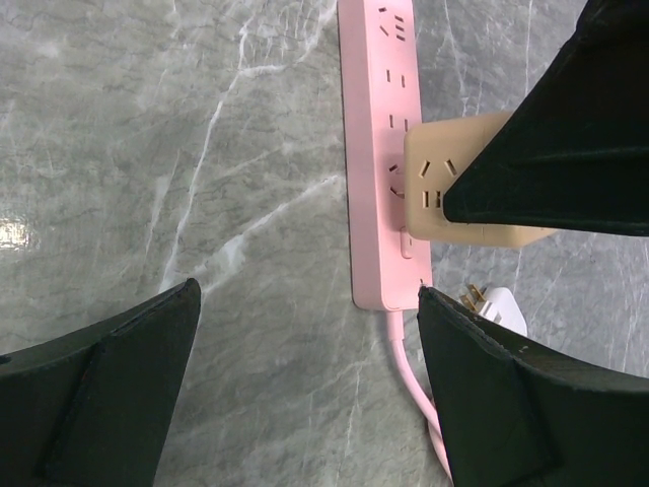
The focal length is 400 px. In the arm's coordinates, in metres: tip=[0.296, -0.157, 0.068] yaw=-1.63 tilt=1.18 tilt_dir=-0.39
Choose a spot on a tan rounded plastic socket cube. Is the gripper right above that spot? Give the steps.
Tan rounded plastic socket cube: pixel (442, 147)
Spot straight below the gripper: (240, 298)
Gap right in the image ≈ 0.056 m
Gap up in the image ≈ 0.066 m
Image right, in the arm's axes = (cos(yaw), sin(yaw)) = (cos(-1.63), sin(-1.63)) = (-0.059, -0.998)
Image up, in the arm's axes = (-sin(yaw), cos(yaw)) = (0.998, -0.059)
Move = gap right × image right + gap up × image up = 0.056 × (-0.059, -0.998) + 0.066 × (0.998, -0.059) = (0.063, -0.060) m
New position = tip + move = (0.296, -0.157) + (0.063, -0.060) = (0.359, -0.217) m
Distance to move = √(0.063² + (-0.060)²) = 0.087 m
Lined up (within 0.02 m)? 0.087 ≥ 0.02, so no
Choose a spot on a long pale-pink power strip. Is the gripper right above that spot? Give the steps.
Long pale-pink power strip: pixel (390, 263)
Spot straight below the gripper: (240, 298)
Gap right in the image ≈ 0.075 m
Gap up in the image ≈ 0.020 m
Image right, in the arm's axes = (cos(yaw), sin(yaw)) = (cos(-1.63), sin(-1.63)) = (-0.059, -0.998)
Image up, in the arm's axes = (-sin(yaw), cos(yaw)) = (0.998, -0.059)
Move = gap right × image right + gap up × image up = 0.075 × (-0.059, -0.998) + 0.020 × (0.998, -0.059) = (0.016, -0.076) m
New position = tip + move = (0.296, -0.157) + (0.016, -0.076) = (0.312, -0.233) m
Distance to move = √(0.016² + (-0.076)²) = 0.078 m
Lined up (within 0.02 m)? 0.078 ≥ 0.02, so no
